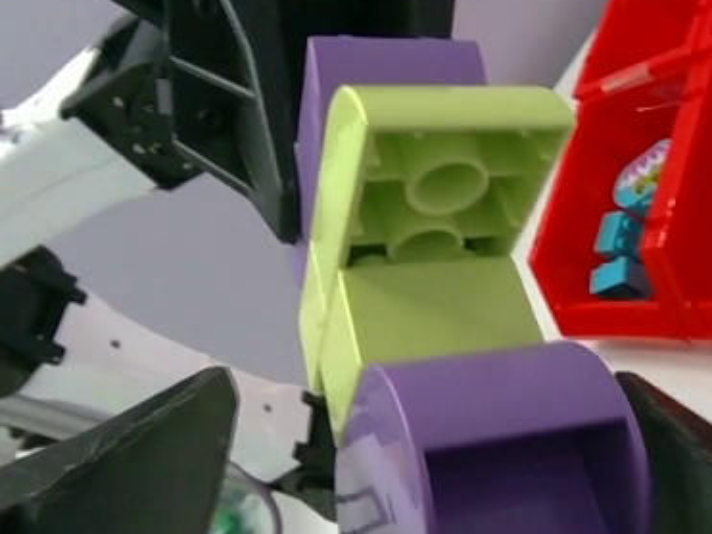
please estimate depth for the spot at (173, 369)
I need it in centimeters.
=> 51.9 cm
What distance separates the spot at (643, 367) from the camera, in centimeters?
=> 49.8 cm
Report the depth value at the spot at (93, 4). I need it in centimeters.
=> 70.8 cm
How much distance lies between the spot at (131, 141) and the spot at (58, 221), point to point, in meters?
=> 0.084 m
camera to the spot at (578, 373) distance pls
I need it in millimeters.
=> 97 mm
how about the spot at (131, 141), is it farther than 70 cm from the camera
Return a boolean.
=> false
